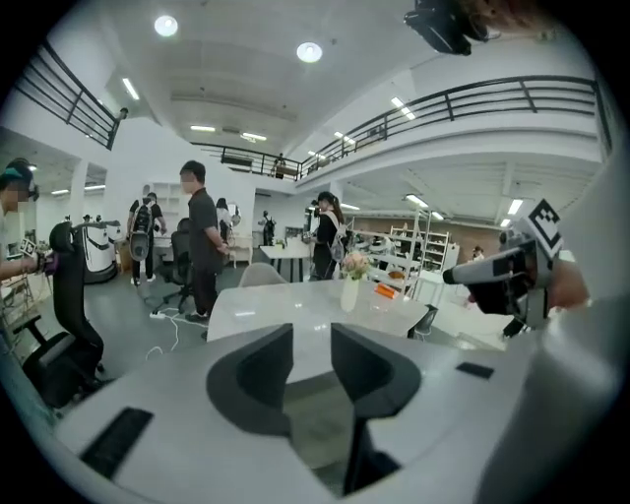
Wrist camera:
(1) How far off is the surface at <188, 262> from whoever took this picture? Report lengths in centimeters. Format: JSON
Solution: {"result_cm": 142.9}
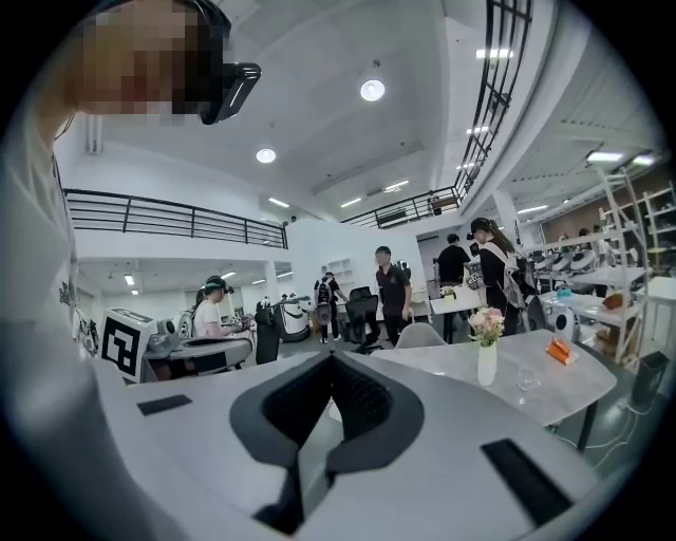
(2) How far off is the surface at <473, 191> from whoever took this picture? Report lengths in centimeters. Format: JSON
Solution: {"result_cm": 267.8}
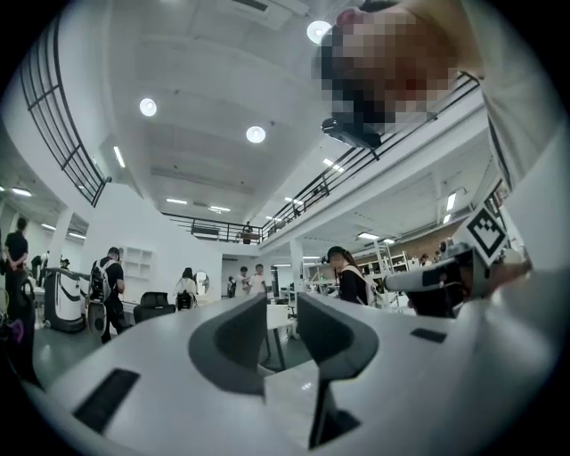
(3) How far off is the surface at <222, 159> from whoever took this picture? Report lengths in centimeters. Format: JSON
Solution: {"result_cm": 498.1}
